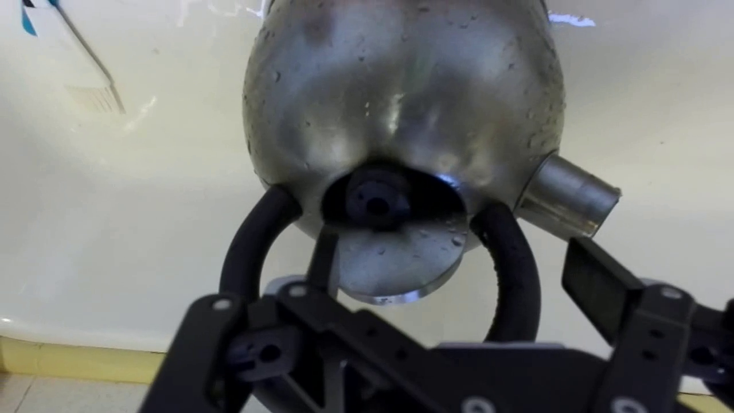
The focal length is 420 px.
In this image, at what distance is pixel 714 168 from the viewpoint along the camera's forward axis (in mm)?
337

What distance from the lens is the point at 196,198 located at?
1.284 ft

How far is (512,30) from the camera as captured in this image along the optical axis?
162 mm

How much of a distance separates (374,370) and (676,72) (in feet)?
1.002

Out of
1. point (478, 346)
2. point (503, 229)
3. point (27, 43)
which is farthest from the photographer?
point (27, 43)

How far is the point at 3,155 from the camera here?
33.5 cm

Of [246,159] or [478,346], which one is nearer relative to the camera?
[478,346]

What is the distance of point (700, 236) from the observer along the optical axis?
39.2cm

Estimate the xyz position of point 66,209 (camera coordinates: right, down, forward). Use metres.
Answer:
(-0.269, 0.001, 0.373)

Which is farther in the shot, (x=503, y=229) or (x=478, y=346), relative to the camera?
(x=503, y=229)

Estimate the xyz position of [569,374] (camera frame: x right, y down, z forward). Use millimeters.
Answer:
(41, 35, 87)

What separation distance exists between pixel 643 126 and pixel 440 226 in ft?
0.738

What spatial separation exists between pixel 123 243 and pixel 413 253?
0.982 ft

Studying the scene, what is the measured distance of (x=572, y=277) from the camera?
0.154 m

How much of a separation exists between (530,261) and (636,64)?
19.6 cm

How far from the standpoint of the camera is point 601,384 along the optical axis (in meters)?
0.075

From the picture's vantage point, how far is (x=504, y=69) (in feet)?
0.533
